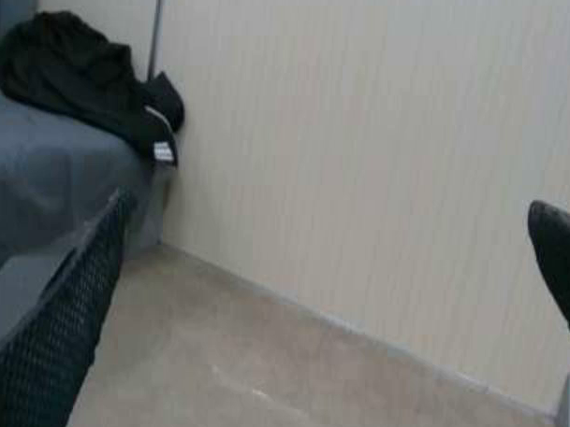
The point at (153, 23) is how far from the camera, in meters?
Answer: about 1.38 m
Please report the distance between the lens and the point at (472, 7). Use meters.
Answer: about 1.14 m
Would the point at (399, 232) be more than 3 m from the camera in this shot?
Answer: no
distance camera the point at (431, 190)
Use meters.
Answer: about 1.22 m
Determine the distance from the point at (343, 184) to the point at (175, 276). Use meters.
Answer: about 0.52 m
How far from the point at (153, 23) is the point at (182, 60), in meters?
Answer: about 0.12 m
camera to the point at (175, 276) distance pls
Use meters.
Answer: about 1.33 m
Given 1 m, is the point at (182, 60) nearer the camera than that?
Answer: no
